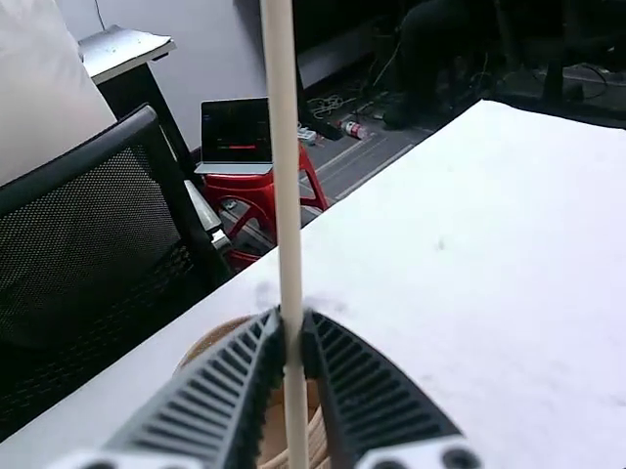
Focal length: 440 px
### How far does the camera sit from point (x=208, y=239)? (Unit: feet)
2.5ft

### Find the distance between point (x=503, y=44) and point (x=568, y=45). (Unit: feet)
0.7ft

### Could you estimate how far point (x=575, y=285) is from the camera? (Unit: feet)
1.4ft

### Let me know the depth of point (x=543, y=77). (Unit: feet)
6.5ft

